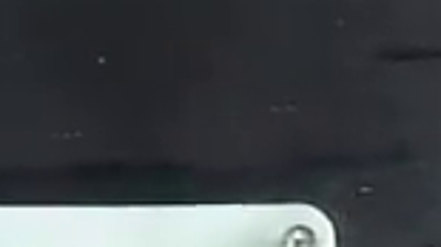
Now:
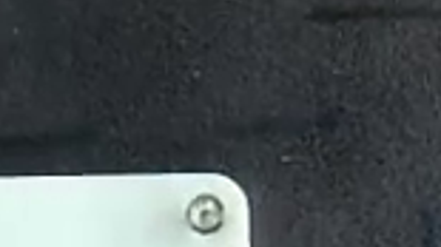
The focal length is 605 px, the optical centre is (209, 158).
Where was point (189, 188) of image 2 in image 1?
[282, 219]
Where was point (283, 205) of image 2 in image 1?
[361, 233]
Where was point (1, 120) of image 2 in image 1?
[85, 149]
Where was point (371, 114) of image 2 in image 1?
[436, 147]
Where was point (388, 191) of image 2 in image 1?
out of view
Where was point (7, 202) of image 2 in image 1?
[97, 231]
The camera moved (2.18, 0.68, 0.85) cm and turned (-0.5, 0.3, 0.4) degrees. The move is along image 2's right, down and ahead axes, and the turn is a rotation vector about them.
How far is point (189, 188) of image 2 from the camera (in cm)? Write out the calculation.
Match in image 1: (282, 219)
Lens distortion: small
Without the rotation = (282, 219) rotated by (0.5, -0.3, -0.4) degrees = (279, 213)
Shift in x = 279 - 189 = 90 px
Pixels from centre = 279 - 209 = 70 px
Depth = (focal length × move right - pixels from centre × move ahead) / shift = (605 × 2.18 - 70 × 0.85) / 90 = (1318.9 - 59.5) / 90 = 1259.4 / 90 = 14.0 cm
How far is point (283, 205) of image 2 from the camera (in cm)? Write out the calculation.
Match in image 1: (361, 233)
Lens distortion: small
Without the rotation = (361, 233) rotated by (0.5, -0.3, -0.4) degrees = (358, 227)
Shift in x = 358 - 283 = 75 px
Pixels from centre = 358 - 209 = 149 px
Depth = (focal length × move right - pixels from centre × move ahead) / shift = (605 × 2.18 - 149 × 0.85) / 75 = (1318.9 - 126.65) / 75 = 1192.25 / 75 = 15.9 cm
